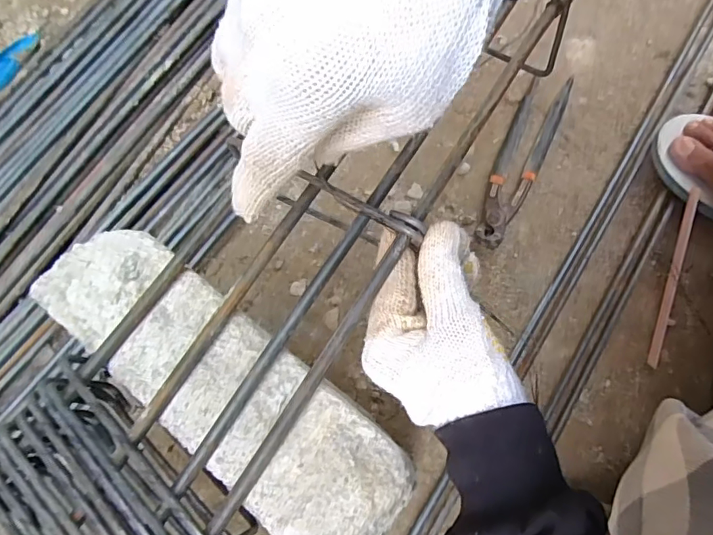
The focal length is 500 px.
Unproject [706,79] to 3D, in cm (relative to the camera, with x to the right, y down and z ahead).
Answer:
(39.4, -21.2, 53.0)

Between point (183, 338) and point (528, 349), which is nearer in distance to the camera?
point (183, 338)

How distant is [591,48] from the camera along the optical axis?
56.4 cm

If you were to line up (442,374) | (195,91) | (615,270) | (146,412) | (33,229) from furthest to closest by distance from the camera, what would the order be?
(195,91) → (33,229) → (615,270) → (146,412) → (442,374)

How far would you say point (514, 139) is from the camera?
0.528 metres

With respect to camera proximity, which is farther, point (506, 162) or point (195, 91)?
point (195, 91)

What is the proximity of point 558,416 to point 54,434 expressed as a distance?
0.378m

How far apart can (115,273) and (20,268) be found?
30.2 centimetres

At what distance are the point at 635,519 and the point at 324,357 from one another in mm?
165

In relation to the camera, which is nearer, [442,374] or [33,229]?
[442,374]

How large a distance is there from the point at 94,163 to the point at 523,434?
20.90 inches

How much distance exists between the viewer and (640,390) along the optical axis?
440 millimetres

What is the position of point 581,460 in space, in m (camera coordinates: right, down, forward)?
(0.201, 0.172, 0.431)

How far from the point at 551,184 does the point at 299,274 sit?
28.3 centimetres

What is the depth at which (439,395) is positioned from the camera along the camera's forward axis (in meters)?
0.257

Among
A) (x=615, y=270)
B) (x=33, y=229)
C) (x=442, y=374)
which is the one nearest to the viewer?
(x=442, y=374)

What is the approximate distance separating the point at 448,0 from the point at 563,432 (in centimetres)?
40.1

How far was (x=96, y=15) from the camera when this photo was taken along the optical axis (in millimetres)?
668

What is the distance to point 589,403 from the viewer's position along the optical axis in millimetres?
445

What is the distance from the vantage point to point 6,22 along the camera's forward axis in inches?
27.70

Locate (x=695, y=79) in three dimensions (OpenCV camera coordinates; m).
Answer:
(0.381, -0.211, 0.531)

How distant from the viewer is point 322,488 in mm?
266

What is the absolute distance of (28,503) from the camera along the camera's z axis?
278 millimetres
